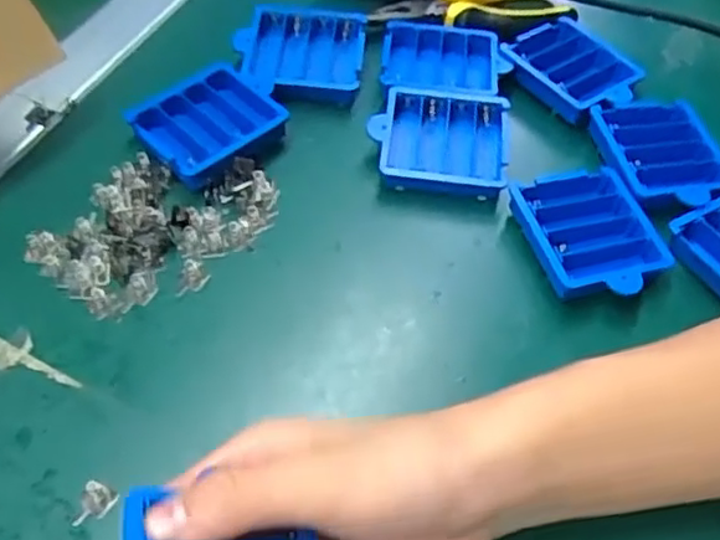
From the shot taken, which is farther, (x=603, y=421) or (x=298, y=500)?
(x=603, y=421)

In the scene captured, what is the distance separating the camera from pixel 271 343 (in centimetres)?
37.3

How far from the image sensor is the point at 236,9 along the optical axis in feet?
1.677

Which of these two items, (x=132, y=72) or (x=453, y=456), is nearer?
(x=453, y=456)

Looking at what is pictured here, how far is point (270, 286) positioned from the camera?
38.9 centimetres

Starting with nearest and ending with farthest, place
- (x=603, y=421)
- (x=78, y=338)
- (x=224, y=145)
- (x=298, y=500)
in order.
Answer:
(x=298, y=500) < (x=603, y=421) < (x=78, y=338) < (x=224, y=145)

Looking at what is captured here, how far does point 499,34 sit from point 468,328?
0.209 meters

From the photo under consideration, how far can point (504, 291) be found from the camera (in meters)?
0.392

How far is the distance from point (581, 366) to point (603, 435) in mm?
30

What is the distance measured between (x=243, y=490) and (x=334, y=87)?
0.897 ft

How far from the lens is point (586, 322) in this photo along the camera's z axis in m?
0.376

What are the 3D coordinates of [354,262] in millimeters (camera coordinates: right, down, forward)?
(-2, -4, 403)

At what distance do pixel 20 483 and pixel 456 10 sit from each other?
1.191 ft

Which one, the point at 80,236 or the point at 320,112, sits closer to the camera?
the point at 80,236

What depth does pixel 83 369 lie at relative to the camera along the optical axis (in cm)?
36.1

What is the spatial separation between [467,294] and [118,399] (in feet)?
0.573

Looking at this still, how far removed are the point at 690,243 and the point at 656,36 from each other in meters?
0.173

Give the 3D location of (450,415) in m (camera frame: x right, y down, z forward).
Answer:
(0.034, 0.053, 0.285)

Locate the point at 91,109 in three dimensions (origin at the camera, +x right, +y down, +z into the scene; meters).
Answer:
(-0.157, -0.095, 0.453)

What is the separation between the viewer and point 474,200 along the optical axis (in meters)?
0.425

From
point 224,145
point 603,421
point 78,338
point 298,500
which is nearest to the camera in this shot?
point 298,500

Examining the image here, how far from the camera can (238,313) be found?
0.381 meters

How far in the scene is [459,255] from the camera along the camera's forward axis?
1.334 feet
